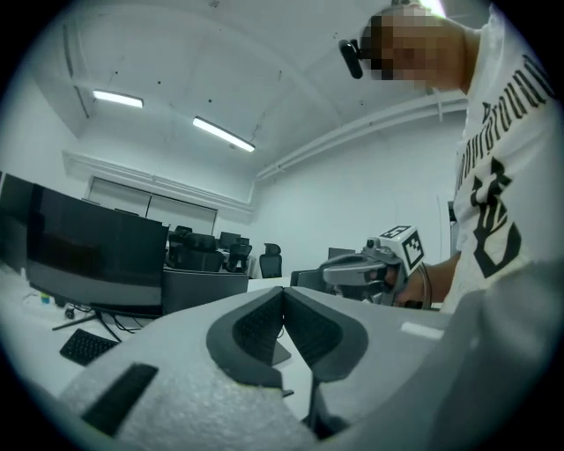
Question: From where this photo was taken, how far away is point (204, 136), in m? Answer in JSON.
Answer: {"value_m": 2.560}

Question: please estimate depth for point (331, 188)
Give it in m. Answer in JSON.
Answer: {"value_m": 2.135}

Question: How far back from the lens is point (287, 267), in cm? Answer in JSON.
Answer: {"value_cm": 253.7}

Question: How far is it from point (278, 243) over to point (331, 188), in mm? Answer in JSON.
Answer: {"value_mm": 1582}

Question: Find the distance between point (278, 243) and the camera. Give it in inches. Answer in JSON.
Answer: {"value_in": 113.6}

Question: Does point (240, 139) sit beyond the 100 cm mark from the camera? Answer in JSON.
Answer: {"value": true}

